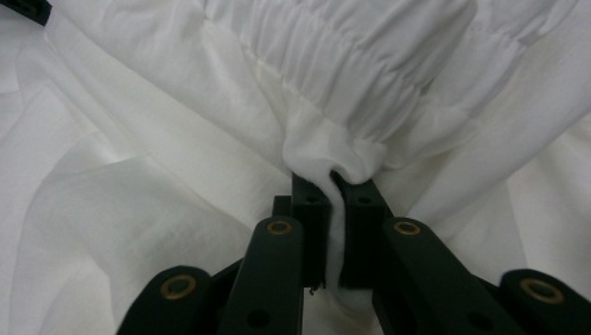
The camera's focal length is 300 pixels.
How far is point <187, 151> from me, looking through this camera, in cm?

Close to 13.6 cm.

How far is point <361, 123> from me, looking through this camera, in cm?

Close to 9.7 cm.

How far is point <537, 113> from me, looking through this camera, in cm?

Close to 9.4 cm.

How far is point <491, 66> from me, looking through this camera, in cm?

Close to 9.6 cm.

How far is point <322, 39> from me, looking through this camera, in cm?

Close to 9.7 cm.

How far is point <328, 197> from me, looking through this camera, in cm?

Close to 8.5 cm.

